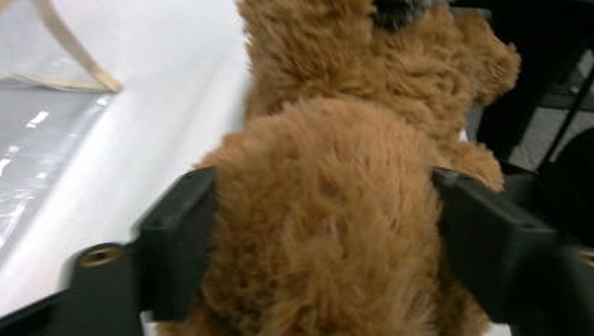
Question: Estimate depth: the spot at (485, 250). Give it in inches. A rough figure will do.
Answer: Looks like 3 in.

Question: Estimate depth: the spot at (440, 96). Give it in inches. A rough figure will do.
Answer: Looks like 6 in.

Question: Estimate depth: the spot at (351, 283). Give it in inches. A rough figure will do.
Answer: Looks like 3 in.

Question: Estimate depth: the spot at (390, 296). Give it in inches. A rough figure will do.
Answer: Looks like 3 in.

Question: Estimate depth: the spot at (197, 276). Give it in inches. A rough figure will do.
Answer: Looks like 3 in.

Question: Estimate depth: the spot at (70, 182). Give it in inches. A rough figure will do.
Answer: Looks like 9 in.

